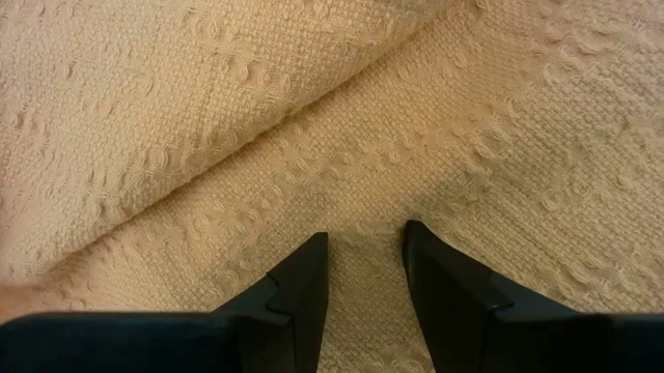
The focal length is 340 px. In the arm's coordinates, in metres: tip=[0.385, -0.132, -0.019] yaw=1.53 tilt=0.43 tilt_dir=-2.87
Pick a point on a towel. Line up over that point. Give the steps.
Towel: pixel (362, 249)
Where the gripper would land: (365, 248)
Offset right in the picture ≈ -0.001 m
Offset up in the picture ≈ 0.001 m
Picture right, in the arm's axes = (cos(yaw), sin(yaw)) = (cos(1.53), sin(1.53)) = (0.041, 0.999)
Picture up, in the arm's axes = (-sin(yaw), cos(yaw)) = (-0.999, 0.041)
Move = offset right * picture right + offset up * picture up = -0.001 * (0.041, 0.999) + 0.001 * (-0.999, 0.041) = (-0.001, -0.001) m
Goal = tip + move = (0.385, -0.132) + (-0.001, -0.001) = (0.384, -0.133) m
Length of the move = sqrt((-0.001)^2 + (-0.001)^2) = 0.001 m
Lined up already (within 0.02 m)? 0.001 < 0.02, so yes
